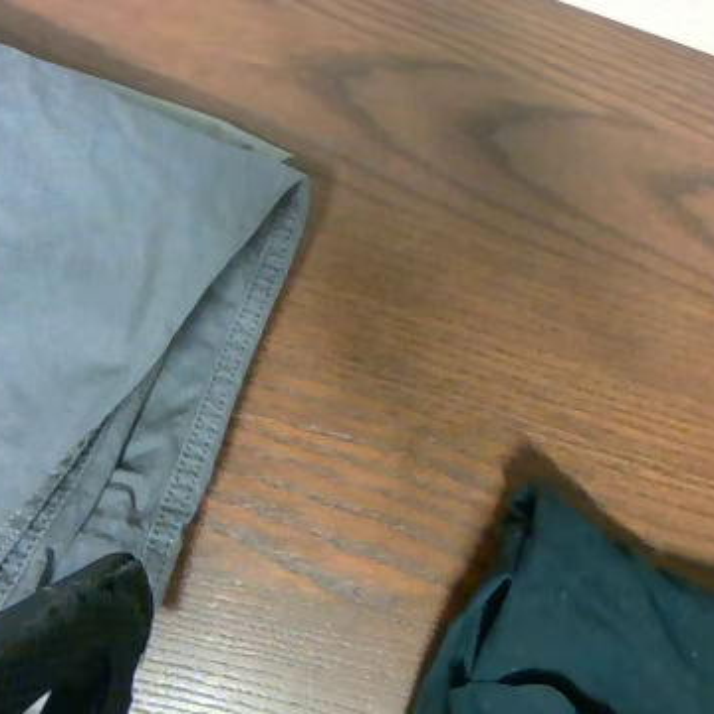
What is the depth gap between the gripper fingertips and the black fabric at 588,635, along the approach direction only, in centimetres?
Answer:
14.3 cm.
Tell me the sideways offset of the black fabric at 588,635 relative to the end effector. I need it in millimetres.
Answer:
Right 63 mm.
